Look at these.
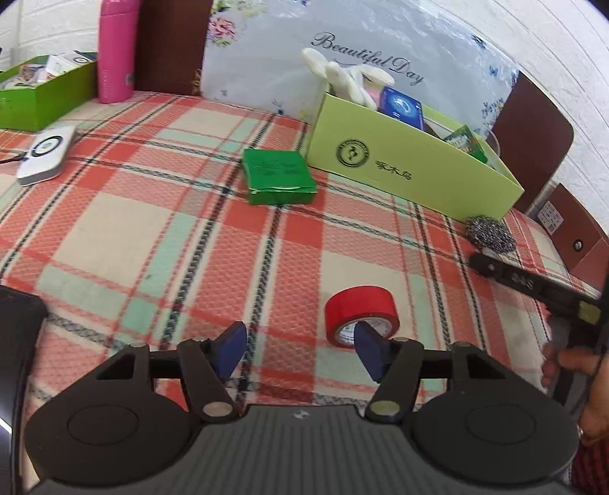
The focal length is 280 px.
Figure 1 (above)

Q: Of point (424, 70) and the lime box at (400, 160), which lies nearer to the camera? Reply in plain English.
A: The lime box at (400, 160) is the nearer one.
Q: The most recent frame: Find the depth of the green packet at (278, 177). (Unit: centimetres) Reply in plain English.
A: Looks like 24.7 cm.
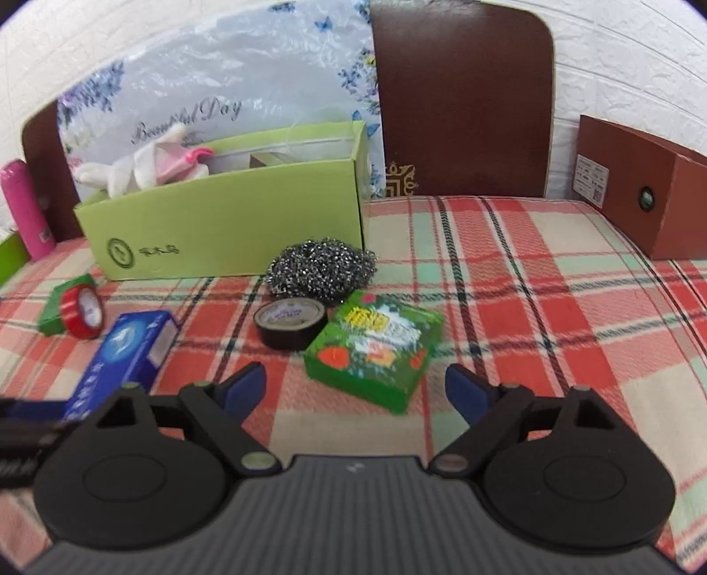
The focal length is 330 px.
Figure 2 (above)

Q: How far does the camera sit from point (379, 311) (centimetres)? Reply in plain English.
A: Somewhere near 19.4 cm.
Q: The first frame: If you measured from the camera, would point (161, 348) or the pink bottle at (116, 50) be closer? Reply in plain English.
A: The nearer one is point (161, 348).
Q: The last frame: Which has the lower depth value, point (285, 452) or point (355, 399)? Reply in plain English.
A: Point (285, 452).
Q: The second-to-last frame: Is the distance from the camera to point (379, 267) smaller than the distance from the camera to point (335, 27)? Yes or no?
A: Yes.
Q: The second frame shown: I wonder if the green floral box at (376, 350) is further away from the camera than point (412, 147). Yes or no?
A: No.
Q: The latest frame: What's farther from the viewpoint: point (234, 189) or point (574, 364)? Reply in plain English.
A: That's point (234, 189).
